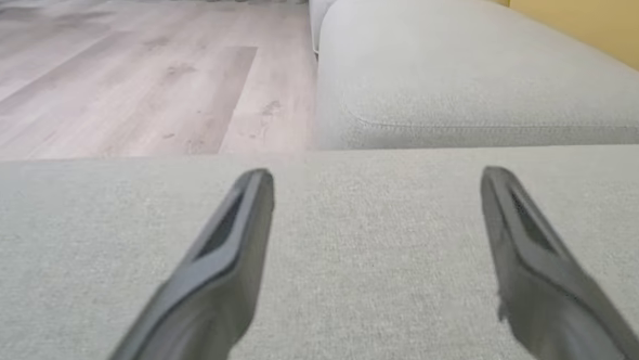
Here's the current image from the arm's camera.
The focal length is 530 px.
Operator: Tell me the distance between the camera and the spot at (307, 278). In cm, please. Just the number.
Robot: 29.9
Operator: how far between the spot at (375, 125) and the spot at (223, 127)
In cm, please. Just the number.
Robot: 92.4
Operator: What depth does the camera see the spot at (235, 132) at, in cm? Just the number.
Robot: 148.5
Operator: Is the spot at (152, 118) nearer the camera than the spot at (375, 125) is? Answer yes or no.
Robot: No.
